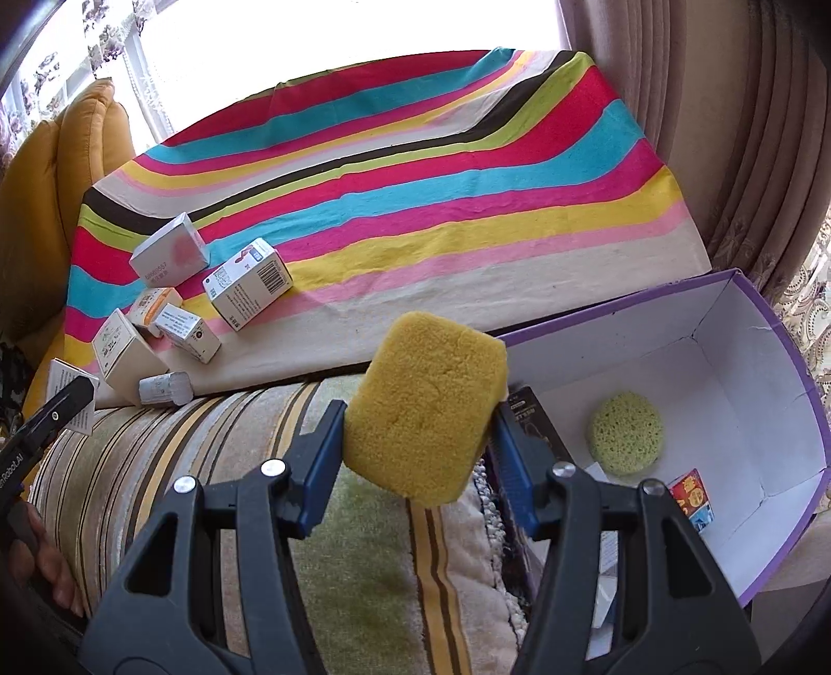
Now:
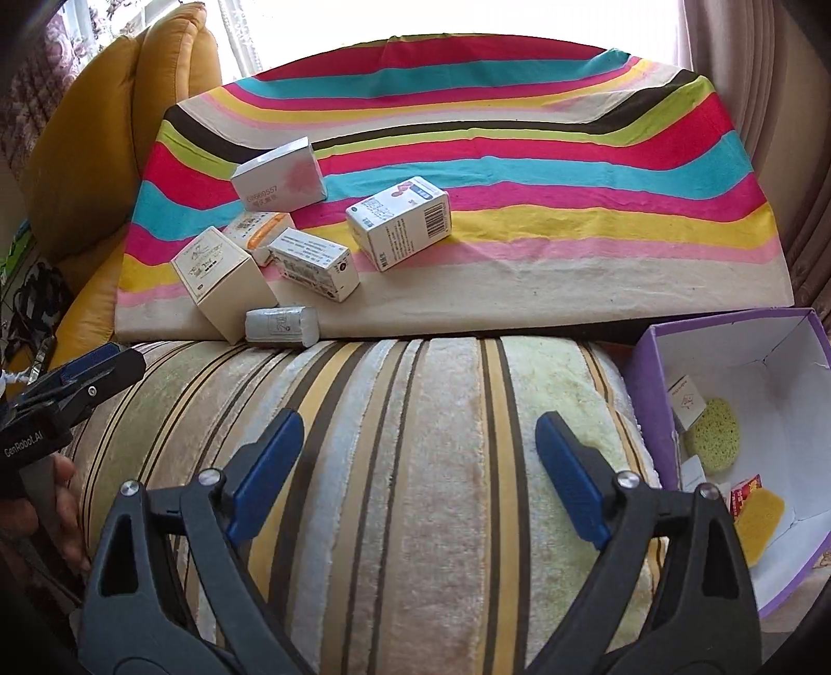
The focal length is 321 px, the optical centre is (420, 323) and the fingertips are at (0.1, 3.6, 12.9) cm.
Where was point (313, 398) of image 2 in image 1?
[167, 453]
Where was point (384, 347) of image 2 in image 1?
[229, 401]
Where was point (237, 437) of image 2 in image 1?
[123, 492]
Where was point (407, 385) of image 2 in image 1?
[225, 436]
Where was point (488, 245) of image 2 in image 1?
[324, 290]
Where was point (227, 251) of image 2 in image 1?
[123, 332]
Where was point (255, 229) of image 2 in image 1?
[149, 306]
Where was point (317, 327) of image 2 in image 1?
[190, 387]
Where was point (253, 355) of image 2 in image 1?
[148, 416]
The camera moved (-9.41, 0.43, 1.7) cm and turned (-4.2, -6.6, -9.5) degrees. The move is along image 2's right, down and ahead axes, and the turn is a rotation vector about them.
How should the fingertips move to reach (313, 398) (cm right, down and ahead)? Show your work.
Match in image 1: (167, 453)
Lens distortion: too large to triangulate
Estimated depth ≈ 14.4 cm
Right of the camera ≈ -5.1 cm
Down from the camera ≈ 3.6 cm
Offset = (right, down, depth) - fingertips = (-5.1, 3.6, 14.4) - (0.1, 3.6, 12.9) = (-5.2, 0.0, 1.5) cm
Between the fingers? no
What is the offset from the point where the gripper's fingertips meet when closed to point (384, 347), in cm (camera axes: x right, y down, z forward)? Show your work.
Match in image 1: (229, 401)
Lens distortion: too large to triangulate
Estimated depth ≈ 18.9 cm
Right of the camera = (x - centre x) * depth / focal length = (384 - 420) * 18.9 / 321 = -2.1 cm
Down from the camera = (y - centre y) * depth / focal length = (347 - 323) * 18.9 / 321 = 1.4 cm
Offset = (right, down, depth) - fingertips = (-2.1, 1.4, 18.9) - (0.1, 3.6, 12.9) = (-2.2, -2.2, 6.0) cm
Between the fingers? no
